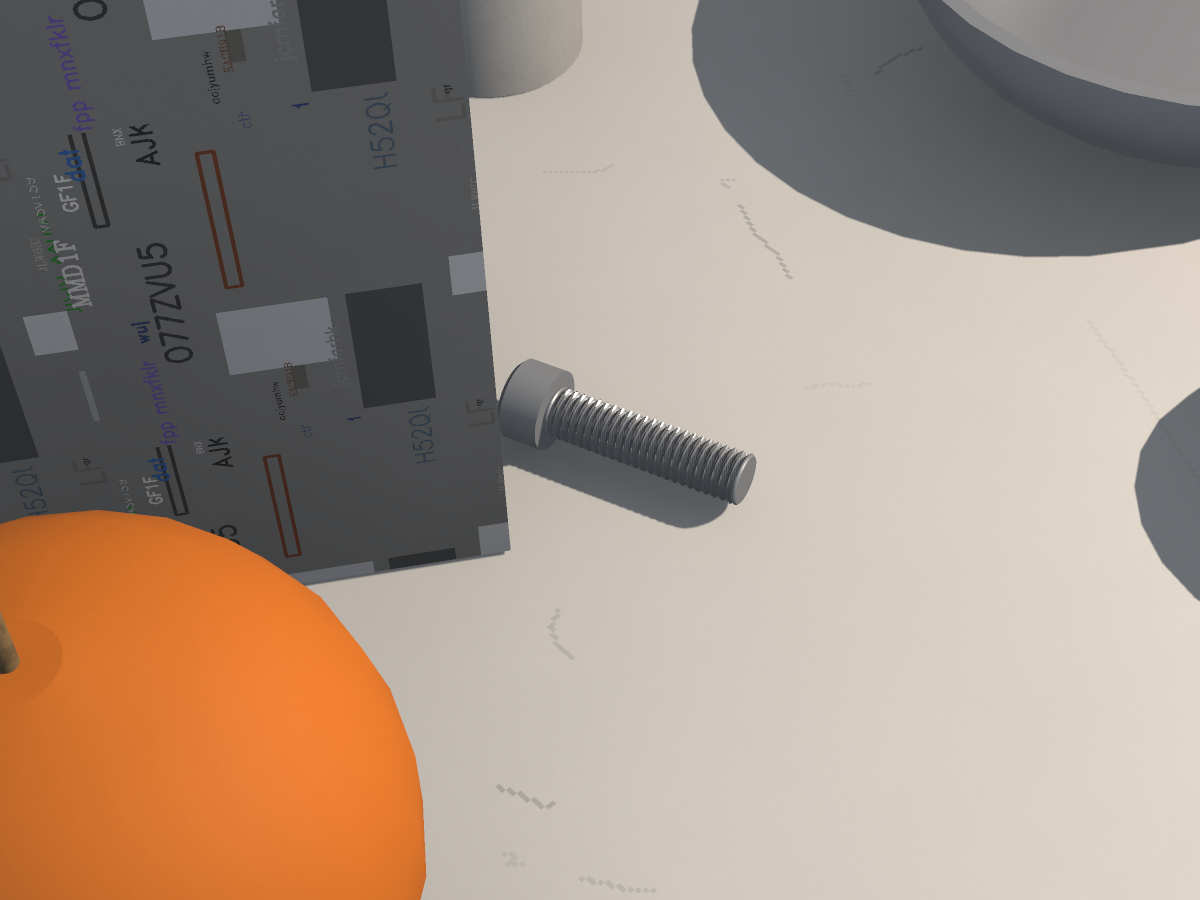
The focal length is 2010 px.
- the bolt at (616, 433) distance to camera (cm): 29.1
- the spot at pixel (617, 815) depth estimate (cm): 25.8
- nearer item, the spot at pixel (1, 376) vs the spot at pixel (268, 853): spot at pixel (268, 853)
- which farther the spot at pixel (18, 507) vs the spot at pixel (398, 722): spot at pixel (18, 507)
- the spot at pixel (412, 733) behind the spot at pixel (307, 711) (depth) (cm): 6.7
- range the spot at pixel (1, 376) to the bolt at (616, 433) (cm): 8.8
